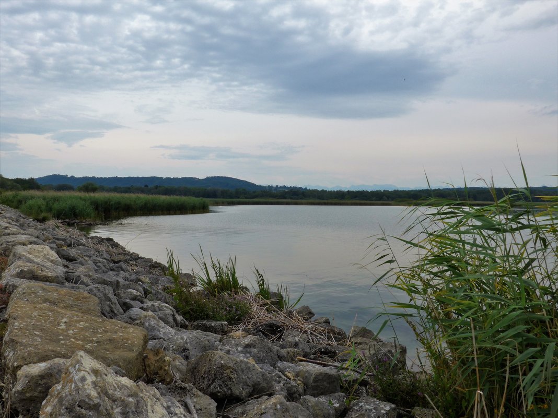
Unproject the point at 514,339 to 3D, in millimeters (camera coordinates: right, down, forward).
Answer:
(1594, 888, 2695)

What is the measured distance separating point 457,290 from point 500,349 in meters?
0.52

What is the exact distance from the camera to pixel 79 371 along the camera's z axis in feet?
5.86

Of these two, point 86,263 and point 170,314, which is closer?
point 170,314

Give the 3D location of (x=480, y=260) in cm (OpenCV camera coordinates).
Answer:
(172, 44, 340)

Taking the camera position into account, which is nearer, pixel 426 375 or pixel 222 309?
pixel 426 375

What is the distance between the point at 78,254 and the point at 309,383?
217 inches

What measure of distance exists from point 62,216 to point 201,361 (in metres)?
26.1

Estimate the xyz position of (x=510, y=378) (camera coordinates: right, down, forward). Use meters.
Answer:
(1.69, 1.24, 2.90)

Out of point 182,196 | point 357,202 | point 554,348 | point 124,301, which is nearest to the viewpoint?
point 554,348

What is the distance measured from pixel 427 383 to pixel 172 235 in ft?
61.9

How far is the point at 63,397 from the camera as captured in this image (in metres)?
1.72

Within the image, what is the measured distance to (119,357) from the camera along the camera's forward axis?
8.09 ft

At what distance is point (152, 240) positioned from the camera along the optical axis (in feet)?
61.2

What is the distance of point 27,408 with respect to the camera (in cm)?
199

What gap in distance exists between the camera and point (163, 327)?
3.81 metres

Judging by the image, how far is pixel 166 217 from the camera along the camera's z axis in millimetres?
33688

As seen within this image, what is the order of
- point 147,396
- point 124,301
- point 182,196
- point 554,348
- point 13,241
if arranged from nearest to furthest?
point 147,396 < point 554,348 < point 124,301 < point 13,241 < point 182,196

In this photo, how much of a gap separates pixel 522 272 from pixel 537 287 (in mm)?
177

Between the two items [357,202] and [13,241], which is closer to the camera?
[13,241]

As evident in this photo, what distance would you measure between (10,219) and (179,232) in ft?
37.0

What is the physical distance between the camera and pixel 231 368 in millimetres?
2779

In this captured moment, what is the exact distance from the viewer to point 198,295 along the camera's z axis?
20.1 ft
